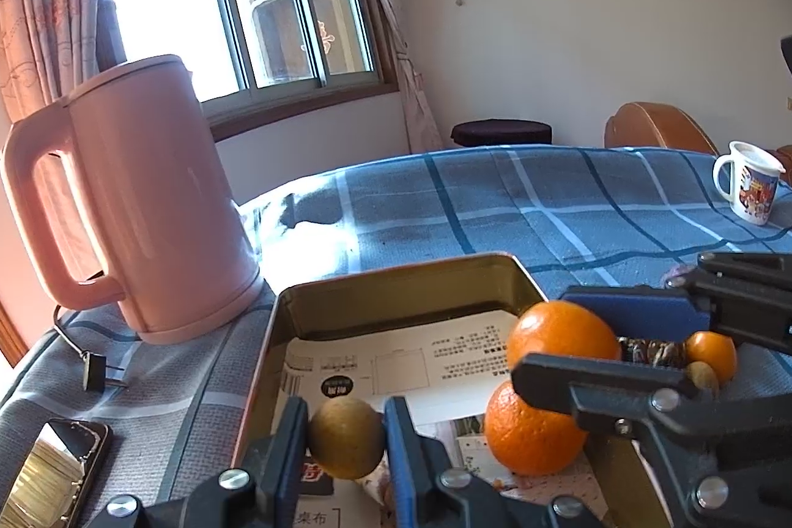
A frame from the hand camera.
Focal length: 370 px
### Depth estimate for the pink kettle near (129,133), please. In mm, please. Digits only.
214

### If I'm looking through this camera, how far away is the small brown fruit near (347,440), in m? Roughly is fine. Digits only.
0.10

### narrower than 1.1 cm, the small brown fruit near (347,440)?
no

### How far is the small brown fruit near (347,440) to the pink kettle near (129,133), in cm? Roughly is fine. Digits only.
25

